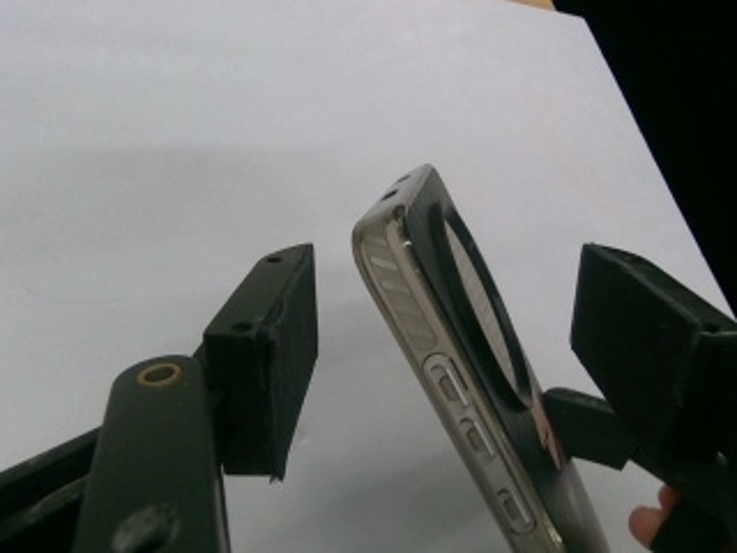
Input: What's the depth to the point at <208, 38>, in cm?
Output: roughly 24.1 cm
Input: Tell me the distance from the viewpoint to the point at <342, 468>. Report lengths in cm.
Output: roughly 20.1 cm
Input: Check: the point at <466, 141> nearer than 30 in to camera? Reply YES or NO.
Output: YES
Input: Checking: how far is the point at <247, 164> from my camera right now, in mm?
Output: roughly 228 mm
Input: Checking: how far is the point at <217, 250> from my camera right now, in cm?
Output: roughly 20.7 cm
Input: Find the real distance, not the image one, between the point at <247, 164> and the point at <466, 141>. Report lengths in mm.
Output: roughly 146 mm
